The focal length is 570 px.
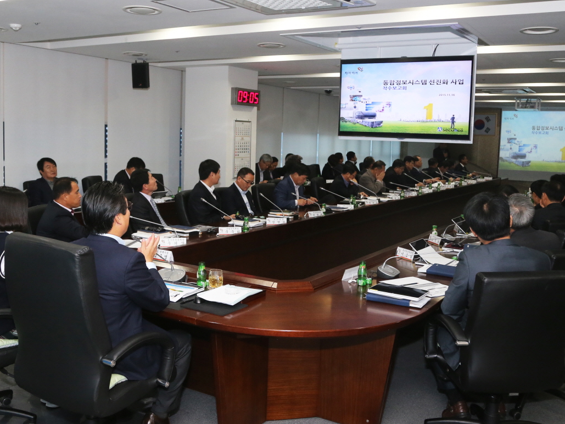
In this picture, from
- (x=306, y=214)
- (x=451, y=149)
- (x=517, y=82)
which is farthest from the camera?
(x=451, y=149)

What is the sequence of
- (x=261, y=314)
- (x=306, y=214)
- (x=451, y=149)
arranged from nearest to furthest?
(x=261, y=314) < (x=306, y=214) < (x=451, y=149)

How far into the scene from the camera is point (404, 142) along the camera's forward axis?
16.8 meters

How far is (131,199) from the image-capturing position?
4.89m

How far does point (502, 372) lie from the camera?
2.30 m

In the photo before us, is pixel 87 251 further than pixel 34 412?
No

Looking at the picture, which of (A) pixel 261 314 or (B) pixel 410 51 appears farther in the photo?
(B) pixel 410 51

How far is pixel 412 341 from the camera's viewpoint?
12.7 feet

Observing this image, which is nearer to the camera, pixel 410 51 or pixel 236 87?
pixel 410 51

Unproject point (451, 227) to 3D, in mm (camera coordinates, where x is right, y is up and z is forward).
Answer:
(1845, -171, 6334)

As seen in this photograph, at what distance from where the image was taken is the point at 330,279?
2870 millimetres

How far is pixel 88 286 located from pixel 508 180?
15.9 meters

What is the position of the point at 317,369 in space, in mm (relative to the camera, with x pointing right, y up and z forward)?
(165, -746, 2714)

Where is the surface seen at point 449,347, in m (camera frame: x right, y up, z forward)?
(0.73, -0.59, 2.53)

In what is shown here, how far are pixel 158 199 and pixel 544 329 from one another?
16.0 feet

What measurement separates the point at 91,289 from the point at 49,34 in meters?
4.47

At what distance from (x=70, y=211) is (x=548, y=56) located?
5183mm

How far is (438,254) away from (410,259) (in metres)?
0.21

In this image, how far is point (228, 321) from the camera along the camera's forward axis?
2209mm

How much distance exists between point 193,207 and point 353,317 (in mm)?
2879

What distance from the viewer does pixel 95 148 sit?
24.4 feet

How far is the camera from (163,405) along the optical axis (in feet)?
7.68

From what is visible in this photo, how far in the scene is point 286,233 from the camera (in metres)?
4.73
